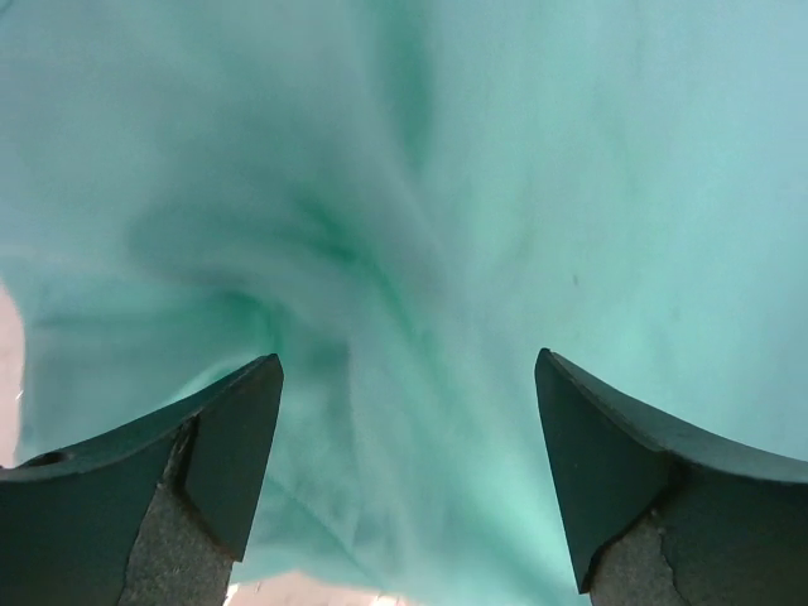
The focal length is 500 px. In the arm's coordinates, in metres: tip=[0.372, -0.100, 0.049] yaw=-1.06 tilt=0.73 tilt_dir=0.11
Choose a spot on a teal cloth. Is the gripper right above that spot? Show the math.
Teal cloth: pixel (402, 196)
Going straight down, the gripper lands at: (370, 330)
Gap right in the picture ~ 0.013 m
Gap up in the picture ~ 0.050 m
Picture right, in the arm's axes = (cos(yaw), sin(yaw)) = (cos(-1.06), sin(-1.06)) = (0.489, -0.872)
Picture up, in the arm's axes = (-sin(yaw), cos(yaw)) = (0.872, 0.489)
Move = gap right * picture right + gap up * picture up = 0.013 * (0.489, -0.872) + 0.050 * (0.872, 0.489) = (0.050, 0.013) m
Target = tip + move = (0.372, -0.100) + (0.050, 0.013) = (0.422, -0.087) m
Distance to move = sqrt(0.050**2 + 0.013**2) = 0.052 m
Lined up (within 0.02 m)? 0.052 >= 0.02, so no
